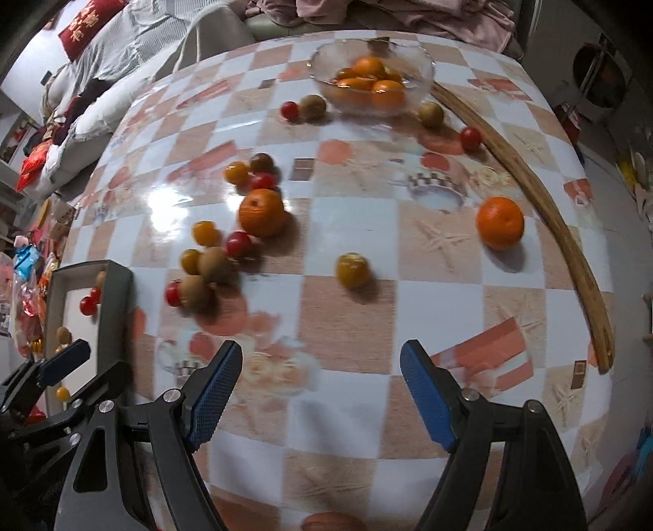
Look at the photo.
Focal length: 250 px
The picture puts the lone orange located at (500, 222) at a depth of 13.4 cm.
A string stretched from the lone orange located at (500, 222) to the yellow tomato located at (352, 269) would measure 10.8 cm.
The distance from the camera to pixel (407, 444) is 13.6 cm.
In the real scene, pixel (421, 256) and pixel (407, 444) are separated by 13.2 cm, point to point.
